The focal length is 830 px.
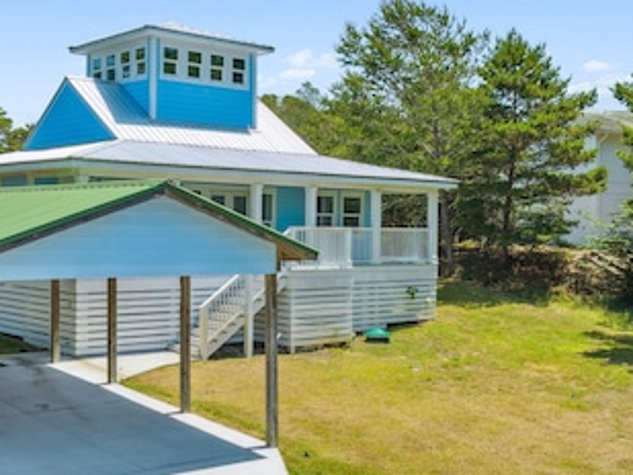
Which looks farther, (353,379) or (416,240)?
(416,240)

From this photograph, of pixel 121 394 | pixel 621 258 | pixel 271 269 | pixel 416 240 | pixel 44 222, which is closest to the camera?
pixel 44 222

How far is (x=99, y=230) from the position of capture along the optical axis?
28.2 ft

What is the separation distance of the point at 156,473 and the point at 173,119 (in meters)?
15.1

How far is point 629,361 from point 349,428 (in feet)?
30.1

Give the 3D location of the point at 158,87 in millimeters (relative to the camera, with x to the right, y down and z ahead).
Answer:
(-4305, -4095, 22469)

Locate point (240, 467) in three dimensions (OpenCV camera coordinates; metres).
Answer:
(-0.87, 2.62, 9.44)

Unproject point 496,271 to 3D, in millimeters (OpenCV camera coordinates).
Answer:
(6269, 1184, 29607)

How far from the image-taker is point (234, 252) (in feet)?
31.8

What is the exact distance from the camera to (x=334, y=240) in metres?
19.2

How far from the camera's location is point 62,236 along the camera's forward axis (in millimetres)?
8309

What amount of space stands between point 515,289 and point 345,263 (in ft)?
34.3

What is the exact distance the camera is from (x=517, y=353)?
61.8 feet

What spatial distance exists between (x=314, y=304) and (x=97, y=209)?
10.2 meters

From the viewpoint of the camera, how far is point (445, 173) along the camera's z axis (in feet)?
97.3

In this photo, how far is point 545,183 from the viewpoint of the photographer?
27.9 metres

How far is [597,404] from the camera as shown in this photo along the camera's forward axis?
1429 cm

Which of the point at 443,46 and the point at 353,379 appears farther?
the point at 443,46

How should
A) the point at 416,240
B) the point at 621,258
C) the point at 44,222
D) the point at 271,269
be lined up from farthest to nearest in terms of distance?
the point at 621,258 → the point at 416,240 → the point at 271,269 → the point at 44,222

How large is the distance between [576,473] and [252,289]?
8433mm

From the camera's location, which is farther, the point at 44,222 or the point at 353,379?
the point at 353,379

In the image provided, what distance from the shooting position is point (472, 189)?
29031 millimetres

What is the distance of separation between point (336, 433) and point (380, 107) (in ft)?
69.8
